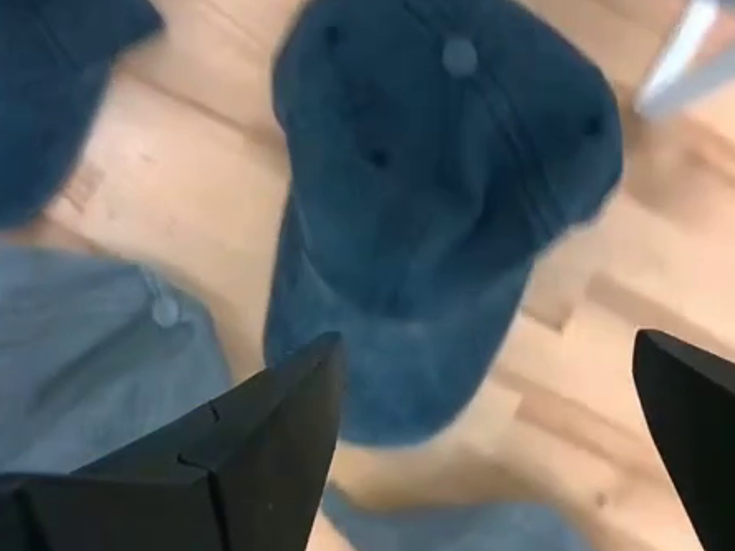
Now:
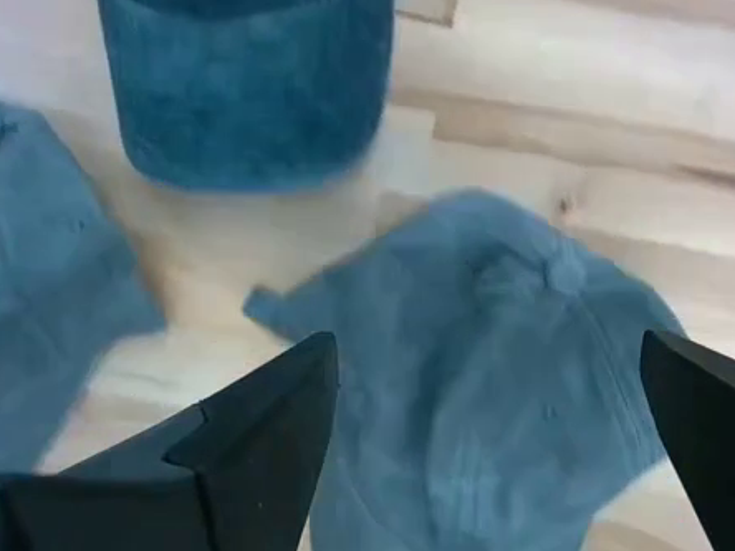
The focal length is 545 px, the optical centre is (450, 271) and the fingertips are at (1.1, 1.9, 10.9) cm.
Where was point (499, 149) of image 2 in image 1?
[564, 439]
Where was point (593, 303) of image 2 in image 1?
out of view
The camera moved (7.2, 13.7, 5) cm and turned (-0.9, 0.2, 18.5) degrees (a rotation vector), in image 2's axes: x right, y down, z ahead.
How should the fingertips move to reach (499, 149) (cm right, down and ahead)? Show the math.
Same point in image 1: (564, 439)
Lens distortion: small
Without the rotation = (564, 439) rotated by (0.9, -0.2, -18.5) degrees = (607, 385)
Parallax in y = 385 - 149 = 236 px
Pixels from centre = 385 - 271 = 114 px
Depth = (focal length * move down - pixels from centre * move ahead) / parallax = (545 * 13.7 - 114 * 5) / 236 = (7466.5 - 570) / 236 = 6896.5 / 236 = 29.2 cm
Right of the camera = (x - centre x) * depth / focal length = (499 - 450) * 29.2 / 545 = 2.6 cm
Down from the camera = (y - centre y) * depth / focal length = (149 - 271) * 29.2 / 545 = -6.5 cm
From the fingertips = (right, down, depth) - fingertips = (2.6, -6.5, 29.2) - (1.1, 1.9, 10.9) = (1.5, -8.4, 18.3) cm
Is that point where the fingertips would close? no
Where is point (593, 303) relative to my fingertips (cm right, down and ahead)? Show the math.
Same point in image 1: out of view, so can't triangulate
Depth by eye ~ 23.9 cm
Right of the camera = (x - centre x) * depth / focal length = (593 - 450) * 23.9 / 545 = 6.3 cm
Down from the camera = (y - centre y) * depth / focal length = (303 - 271) * 23.9 / 545 = 1.4 cm
From the fingertips = (right, down, depth) - fingertips = (6.3, 1.4, 23.9) - (1.1, 1.9, 10.9) = (5.2, -0.5, 13.0) cm
Is that point where the fingertips would close? no
